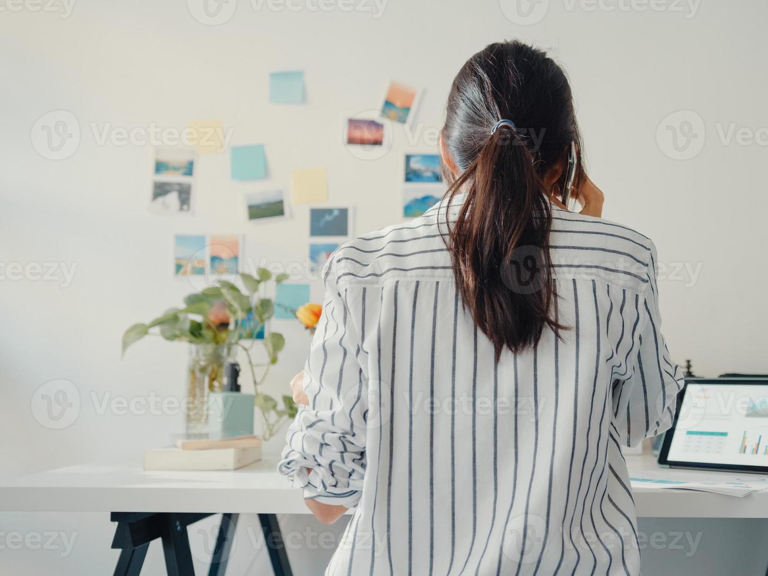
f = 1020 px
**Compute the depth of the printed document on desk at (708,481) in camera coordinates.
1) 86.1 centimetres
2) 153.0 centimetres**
2

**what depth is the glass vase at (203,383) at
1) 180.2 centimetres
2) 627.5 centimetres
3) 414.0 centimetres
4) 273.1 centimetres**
1

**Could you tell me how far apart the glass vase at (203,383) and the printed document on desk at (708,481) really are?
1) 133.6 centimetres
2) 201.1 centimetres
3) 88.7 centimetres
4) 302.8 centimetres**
3

